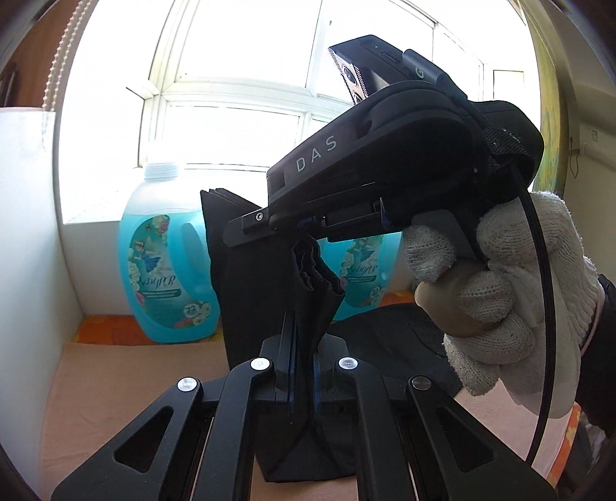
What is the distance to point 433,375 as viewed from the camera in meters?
0.297

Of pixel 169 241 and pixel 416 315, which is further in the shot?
pixel 416 315

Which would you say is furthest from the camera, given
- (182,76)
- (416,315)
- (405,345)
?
(182,76)

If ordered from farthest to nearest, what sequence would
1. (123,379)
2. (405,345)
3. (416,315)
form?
1. (416,315)
2. (405,345)
3. (123,379)

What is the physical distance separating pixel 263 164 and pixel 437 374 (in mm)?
1150

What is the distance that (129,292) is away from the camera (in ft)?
0.938

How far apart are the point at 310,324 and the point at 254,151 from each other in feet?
3.828

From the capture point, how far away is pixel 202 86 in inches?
32.15

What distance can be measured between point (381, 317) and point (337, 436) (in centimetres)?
28.1

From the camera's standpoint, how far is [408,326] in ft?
1.395

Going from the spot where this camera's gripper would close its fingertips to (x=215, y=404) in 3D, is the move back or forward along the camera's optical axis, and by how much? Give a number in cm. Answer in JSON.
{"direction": "back", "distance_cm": 6.9}

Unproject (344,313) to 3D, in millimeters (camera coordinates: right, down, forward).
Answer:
(78, 115, 432)

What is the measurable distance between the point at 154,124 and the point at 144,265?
0.883 meters

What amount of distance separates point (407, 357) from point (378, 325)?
9.4cm

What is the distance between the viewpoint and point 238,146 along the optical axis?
1.056m

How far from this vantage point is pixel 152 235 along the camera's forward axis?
27.6 centimetres

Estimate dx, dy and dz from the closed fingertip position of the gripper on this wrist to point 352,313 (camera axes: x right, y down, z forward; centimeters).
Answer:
(9.5, 8.1, 31.1)

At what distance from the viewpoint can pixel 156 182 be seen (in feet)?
0.895

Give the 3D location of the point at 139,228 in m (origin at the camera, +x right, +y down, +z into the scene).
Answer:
(-0.225, -0.034, 0.266)

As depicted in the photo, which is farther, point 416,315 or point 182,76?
point 182,76

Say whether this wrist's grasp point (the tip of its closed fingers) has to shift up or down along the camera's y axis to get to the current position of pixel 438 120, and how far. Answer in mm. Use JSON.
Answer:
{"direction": "up", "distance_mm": 69}

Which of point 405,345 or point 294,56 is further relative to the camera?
point 294,56

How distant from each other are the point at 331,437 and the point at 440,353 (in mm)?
260

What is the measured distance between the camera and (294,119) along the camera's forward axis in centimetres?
109.8

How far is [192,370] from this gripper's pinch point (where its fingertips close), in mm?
262

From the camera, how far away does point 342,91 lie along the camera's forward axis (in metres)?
1.103

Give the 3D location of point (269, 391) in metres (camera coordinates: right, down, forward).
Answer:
(-0.011, 0.046, 0.068)
